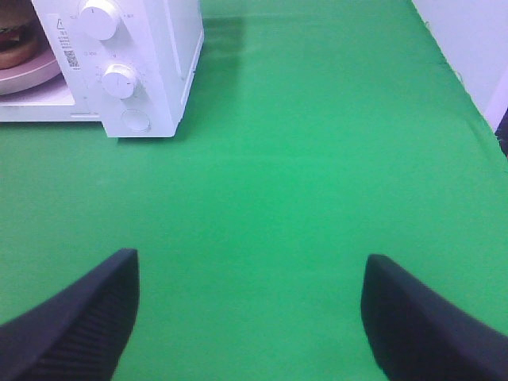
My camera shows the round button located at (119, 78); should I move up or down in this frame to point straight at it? Direction: up.
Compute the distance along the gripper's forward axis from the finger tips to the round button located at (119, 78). 368 mm along the approach axis.
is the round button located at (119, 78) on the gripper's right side no
